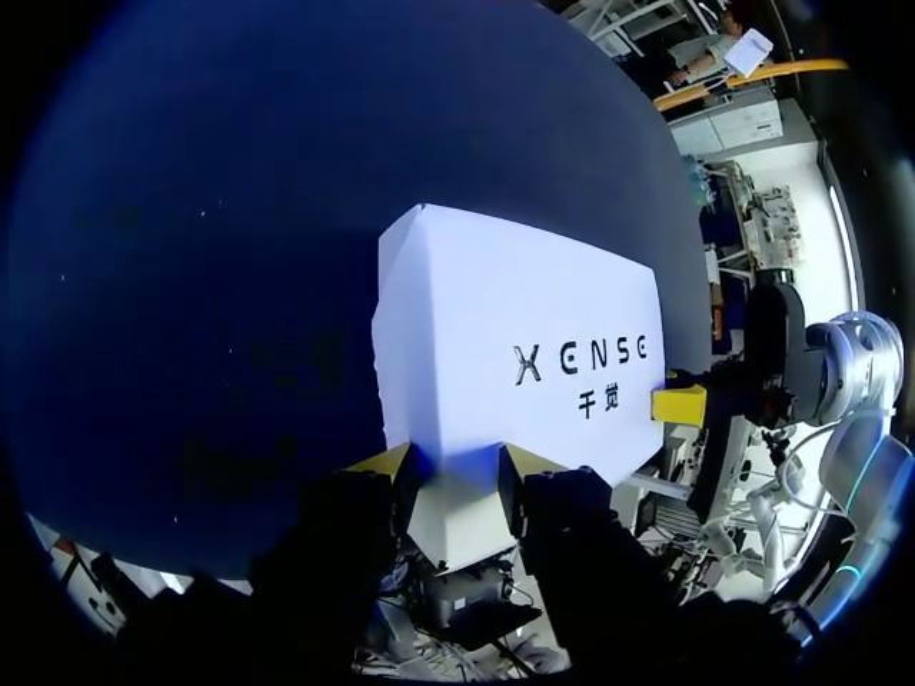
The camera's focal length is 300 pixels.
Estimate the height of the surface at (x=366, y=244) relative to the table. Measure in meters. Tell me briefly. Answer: Relative to the table, the height of the surface at (x=366, y=244) is 0.000 metres.
